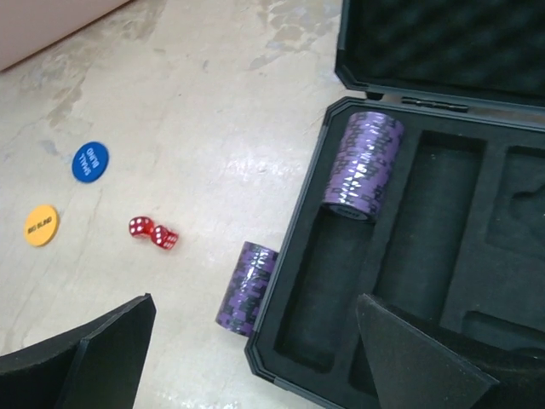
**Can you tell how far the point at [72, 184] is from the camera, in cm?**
Close to 41.1 centimetres.

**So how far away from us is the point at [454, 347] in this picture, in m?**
0.084 metres from the camera.

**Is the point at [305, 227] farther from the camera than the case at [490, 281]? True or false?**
True

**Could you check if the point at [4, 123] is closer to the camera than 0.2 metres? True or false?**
False

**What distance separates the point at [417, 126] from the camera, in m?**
0.258 metres from the camera.

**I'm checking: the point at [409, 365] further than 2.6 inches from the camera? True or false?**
True

